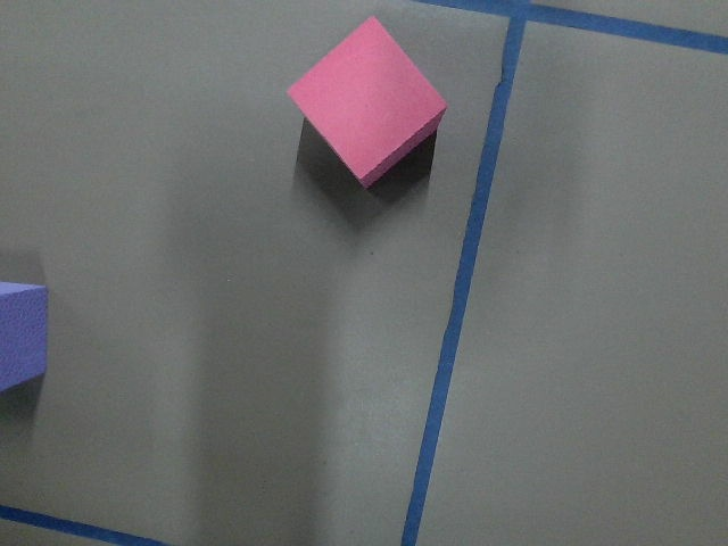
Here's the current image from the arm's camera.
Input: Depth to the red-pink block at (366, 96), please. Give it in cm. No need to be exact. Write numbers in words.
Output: Twenty-seven centimetres
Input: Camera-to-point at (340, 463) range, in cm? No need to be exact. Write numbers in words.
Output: Thirty-six centimetres
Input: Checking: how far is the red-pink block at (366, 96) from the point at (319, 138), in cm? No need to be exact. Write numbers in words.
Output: Seven centimetres
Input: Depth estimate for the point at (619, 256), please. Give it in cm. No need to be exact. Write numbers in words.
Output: Thirty-three centimetres
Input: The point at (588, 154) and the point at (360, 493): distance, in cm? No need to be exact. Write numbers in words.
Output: Twenty-seven centimetres
